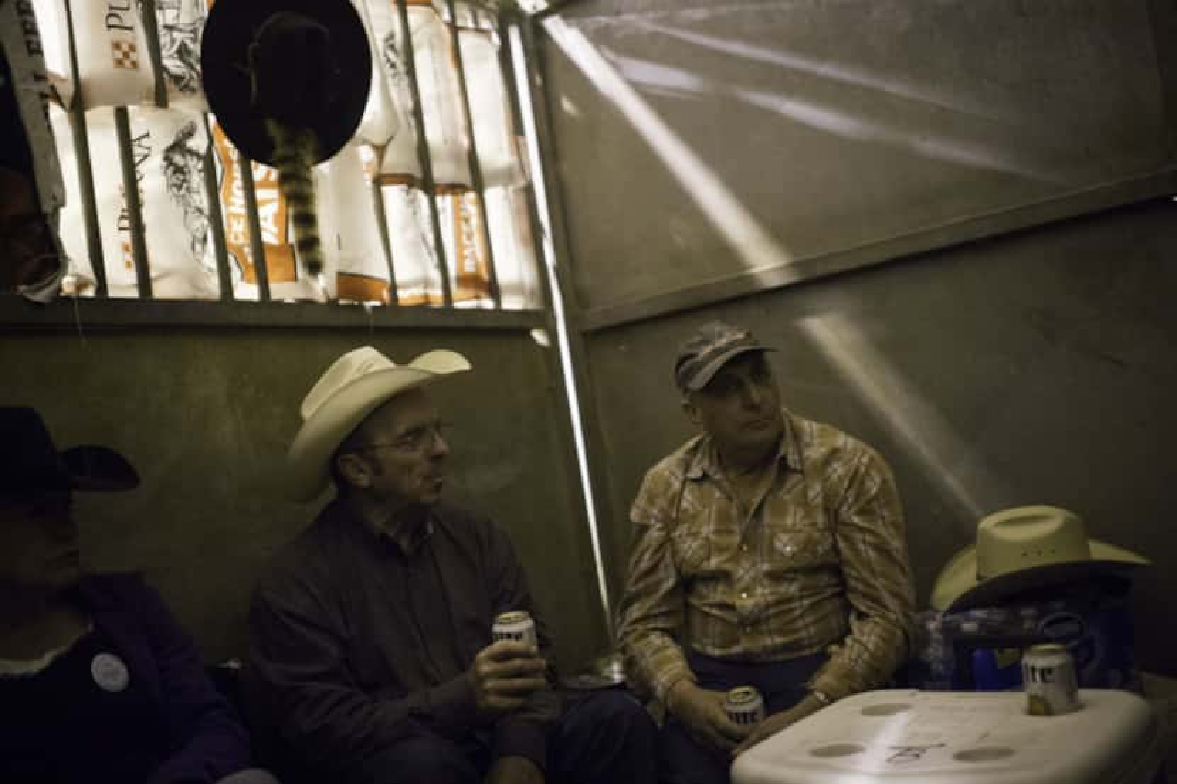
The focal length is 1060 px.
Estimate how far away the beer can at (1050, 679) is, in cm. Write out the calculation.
Endpoints: (1050, 643), (1050, 715)
Real span ≈ 14.1 cm
Apparent span = 715 - 643 = 72 px
Depth = focal length × real span / apparent span = 1060 × 14.1 / 72 = 207.6 cm
